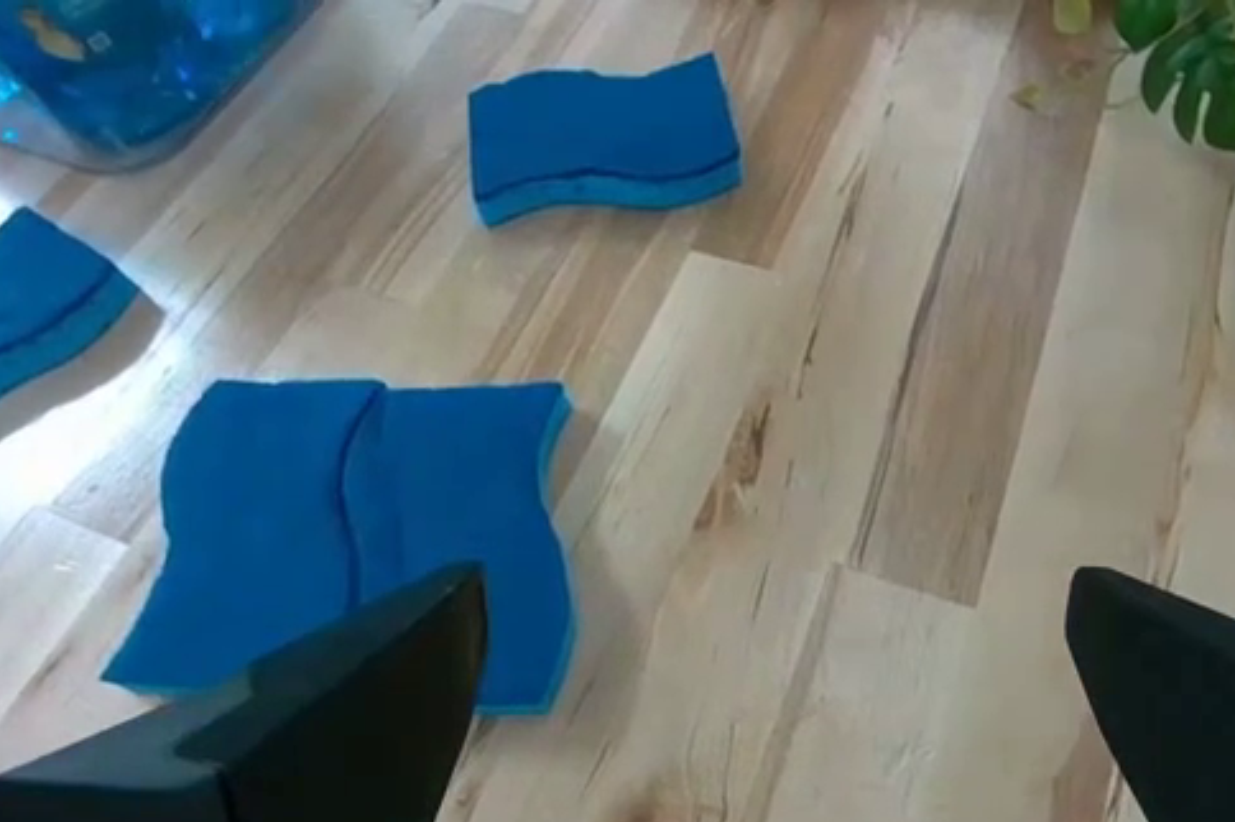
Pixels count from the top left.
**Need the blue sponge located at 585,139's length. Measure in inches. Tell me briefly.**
The real-world length of the blue sponge located at 585,139 comes to approximately 4.1 in.

